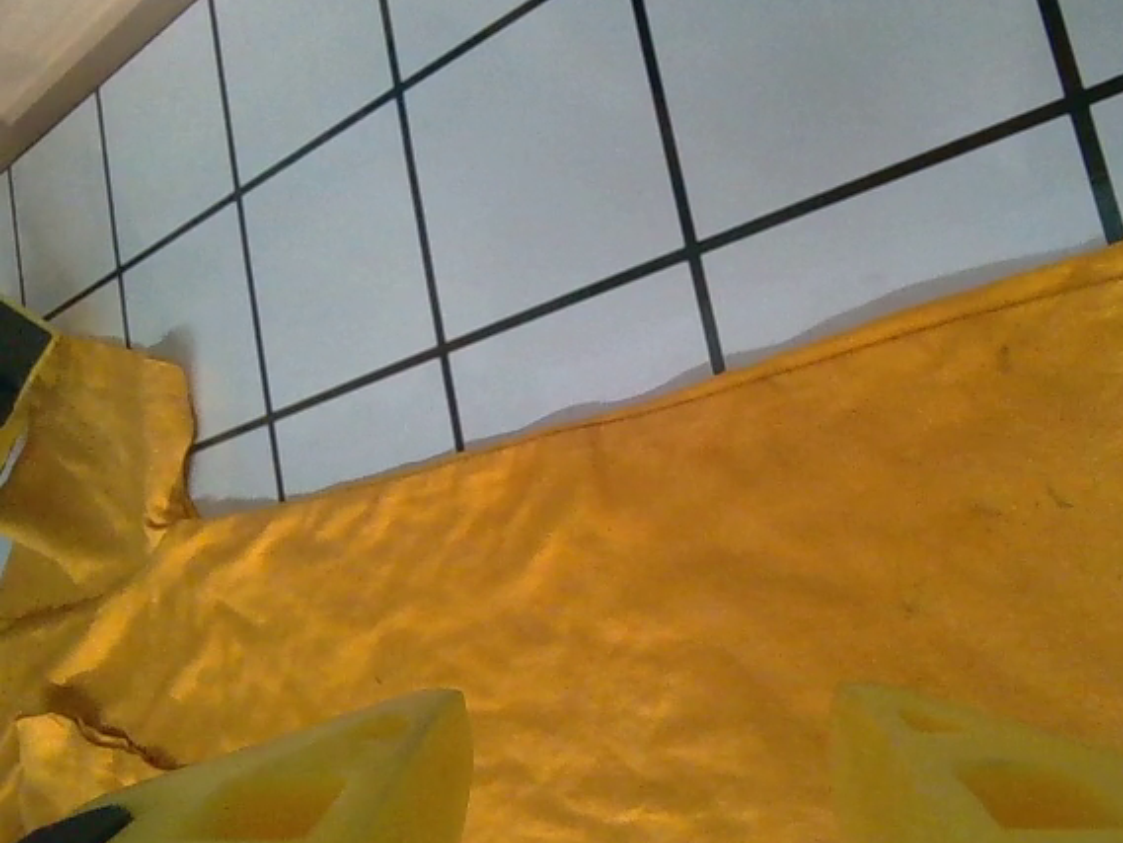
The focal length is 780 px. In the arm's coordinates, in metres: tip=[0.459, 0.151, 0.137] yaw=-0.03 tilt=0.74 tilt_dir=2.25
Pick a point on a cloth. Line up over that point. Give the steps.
Cloth: pixel (790, 589)
Going straight down, the gripper lands at: (887, 603)
Gap right in the image ≈ -0.025 m
Gap up in the image ≈ 0.002 m
Image right, in the arm's axes = (cos(yaw), sin(yaw)) = (cos(-0.03), sin(-0.03)) = (1.000, -0.030)
Image up, in the arm's axes = (-sin(yaw), cos(yaw)) = (0.030, 1.000)
Move = gap right · image right + gap up · image up = -0.025 · (1.000, -0.030) + 0.002 · (0.030, 1.000) = (-0.025, 0.003) m
Goal = tip + move = (0.459, 0.151) + (-0.025, 0.003) = (0.434, 0.154) m
Distance to move = √((-0.025)² + 0.003²) = 0.025 m
Already lined up (within 0.02 m)? 0.025 ≥ 0.02, so no
